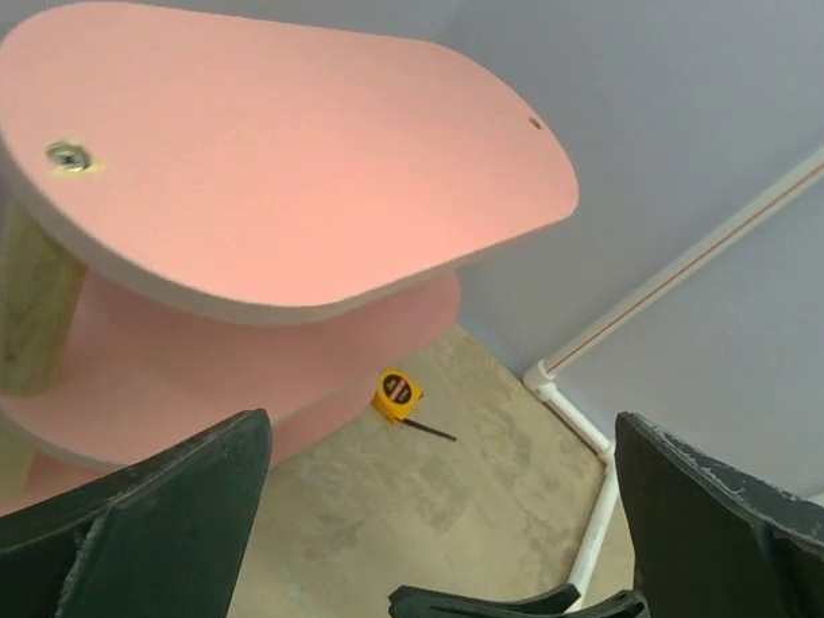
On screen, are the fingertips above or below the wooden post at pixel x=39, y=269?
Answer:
below
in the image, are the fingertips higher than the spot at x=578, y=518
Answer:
yes
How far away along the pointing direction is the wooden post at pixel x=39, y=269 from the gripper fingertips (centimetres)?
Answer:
around 9.2 centimetres
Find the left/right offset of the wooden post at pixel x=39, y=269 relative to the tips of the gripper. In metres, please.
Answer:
left: 0.167 metres
